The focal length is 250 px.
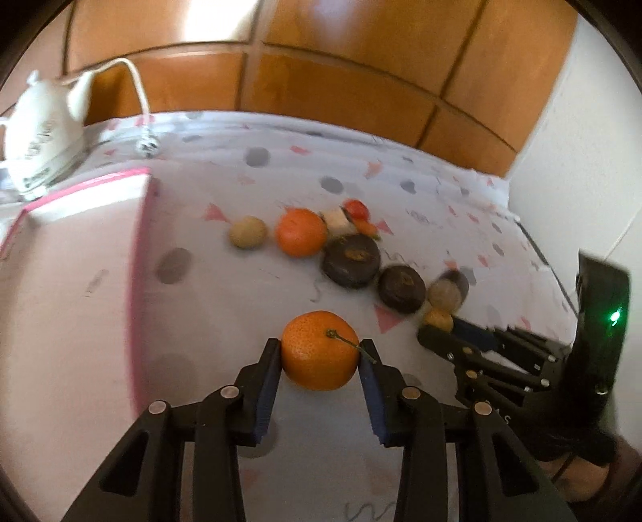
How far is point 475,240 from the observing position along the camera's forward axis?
1.092 feet

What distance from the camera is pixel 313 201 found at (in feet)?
0.872

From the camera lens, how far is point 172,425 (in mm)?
62

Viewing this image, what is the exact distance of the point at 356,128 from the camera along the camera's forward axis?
42.2 cm

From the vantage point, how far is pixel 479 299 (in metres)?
0.242

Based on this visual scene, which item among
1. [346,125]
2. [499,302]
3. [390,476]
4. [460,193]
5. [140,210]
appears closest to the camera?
[390,476]

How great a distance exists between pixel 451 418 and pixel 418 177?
1.241 feet

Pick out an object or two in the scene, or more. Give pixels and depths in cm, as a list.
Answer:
- orange (320,350): 10.7 cm

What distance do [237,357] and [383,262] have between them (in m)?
0.163

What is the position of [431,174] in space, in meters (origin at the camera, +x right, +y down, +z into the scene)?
(0.232, -0.217, 0.436)

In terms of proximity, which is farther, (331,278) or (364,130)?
(364,130)

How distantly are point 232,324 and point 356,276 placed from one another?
96 mm

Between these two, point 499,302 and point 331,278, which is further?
point 499,302

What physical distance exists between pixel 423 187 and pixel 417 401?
379 mm

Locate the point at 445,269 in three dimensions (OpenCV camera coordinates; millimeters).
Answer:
(145, -12, 257)

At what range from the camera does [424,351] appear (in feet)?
0.580

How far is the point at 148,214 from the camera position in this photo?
170 millimetres

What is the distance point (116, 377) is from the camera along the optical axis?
9.9 centimetres
